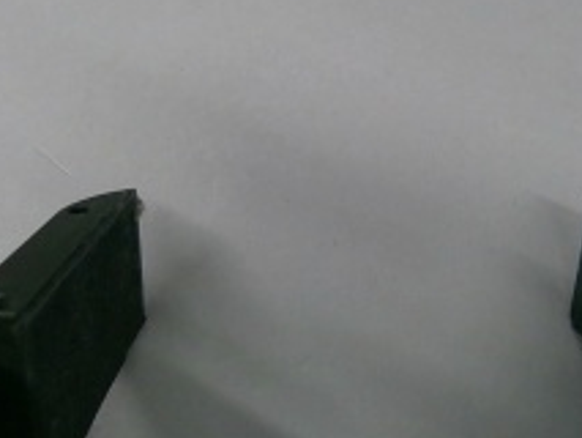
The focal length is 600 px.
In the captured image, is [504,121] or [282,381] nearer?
[282,381]

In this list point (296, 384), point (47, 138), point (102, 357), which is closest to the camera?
point (102, 357)

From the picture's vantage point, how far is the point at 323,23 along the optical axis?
13.3 centimetres

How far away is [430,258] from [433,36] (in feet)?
0.18

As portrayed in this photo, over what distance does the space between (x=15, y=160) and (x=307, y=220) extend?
6.0 centimetres

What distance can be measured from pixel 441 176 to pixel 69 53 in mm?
85

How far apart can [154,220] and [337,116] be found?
0.04 m

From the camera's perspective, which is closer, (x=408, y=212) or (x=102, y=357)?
(x=102, y=357)

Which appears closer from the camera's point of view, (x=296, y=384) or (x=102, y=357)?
(x=102, y=357)

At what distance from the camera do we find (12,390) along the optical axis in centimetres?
6.0

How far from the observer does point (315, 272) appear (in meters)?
0.11

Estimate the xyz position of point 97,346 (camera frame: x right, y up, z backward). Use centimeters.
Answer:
(-2.4, -1.5, -7.4)

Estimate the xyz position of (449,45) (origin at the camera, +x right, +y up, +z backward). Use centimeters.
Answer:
(3.5, 3.9, -13.0)

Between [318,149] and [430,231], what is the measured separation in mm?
27

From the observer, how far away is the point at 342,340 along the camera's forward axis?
101 millimetres

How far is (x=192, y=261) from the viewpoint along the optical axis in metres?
0.11

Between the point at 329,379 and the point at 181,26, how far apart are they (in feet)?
0.28

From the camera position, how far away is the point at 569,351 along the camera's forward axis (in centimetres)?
10.0

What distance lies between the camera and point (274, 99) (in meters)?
0.12

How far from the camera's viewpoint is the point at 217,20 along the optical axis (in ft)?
0.44

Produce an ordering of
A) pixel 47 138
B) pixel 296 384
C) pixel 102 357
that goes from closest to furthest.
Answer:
pixel 102 357, pixel 296 384, pixel 47 138

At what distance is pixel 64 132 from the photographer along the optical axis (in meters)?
0.12

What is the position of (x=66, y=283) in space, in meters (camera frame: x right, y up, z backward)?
(-0.025, -0.007, -0.066)
